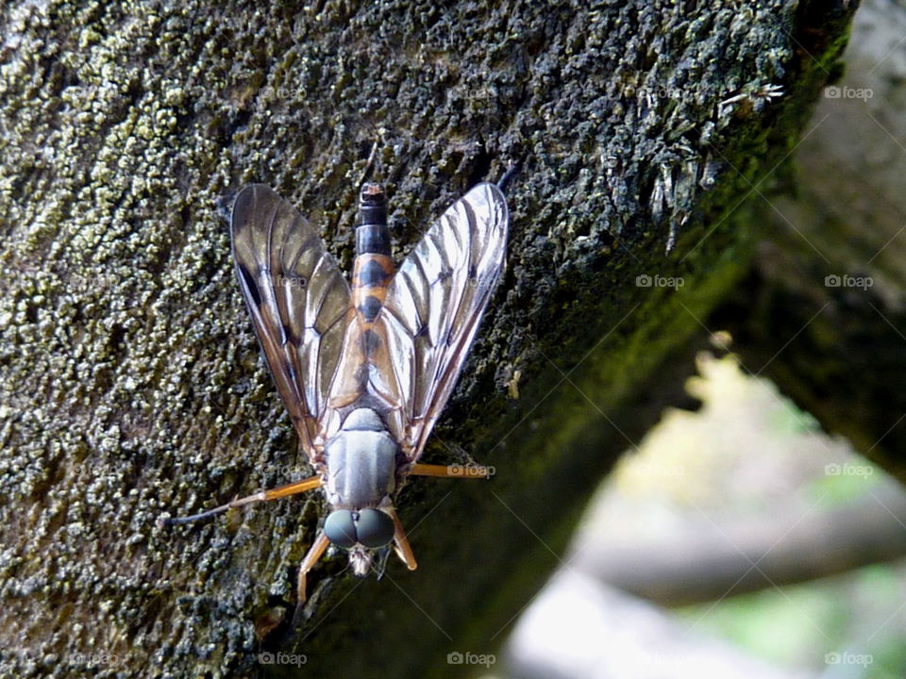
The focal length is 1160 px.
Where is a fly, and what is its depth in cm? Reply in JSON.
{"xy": [363, 352], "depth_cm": 4.5}
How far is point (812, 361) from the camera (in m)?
0.050
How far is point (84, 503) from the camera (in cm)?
3.6
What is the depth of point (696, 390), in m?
0.052
